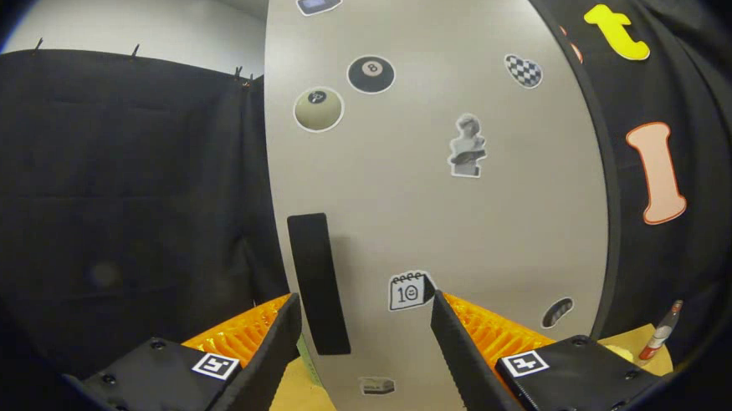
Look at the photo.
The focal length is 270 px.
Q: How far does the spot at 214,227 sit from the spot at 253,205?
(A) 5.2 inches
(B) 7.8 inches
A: B
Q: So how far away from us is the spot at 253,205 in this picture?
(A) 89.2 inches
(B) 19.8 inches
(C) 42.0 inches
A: C
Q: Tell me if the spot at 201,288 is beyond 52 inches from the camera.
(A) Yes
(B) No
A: B
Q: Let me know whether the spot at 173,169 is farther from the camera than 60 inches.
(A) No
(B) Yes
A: A
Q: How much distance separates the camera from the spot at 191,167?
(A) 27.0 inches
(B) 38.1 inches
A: B
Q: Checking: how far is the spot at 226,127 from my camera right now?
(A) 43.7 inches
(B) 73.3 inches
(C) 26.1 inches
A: A
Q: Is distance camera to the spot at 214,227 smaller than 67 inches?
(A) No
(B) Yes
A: B
